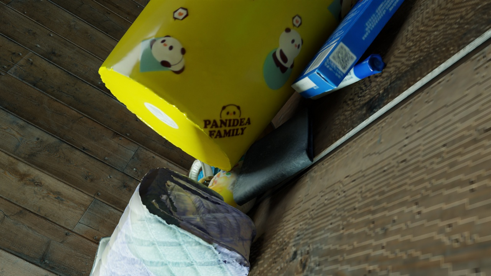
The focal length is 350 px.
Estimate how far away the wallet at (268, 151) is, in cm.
40.0
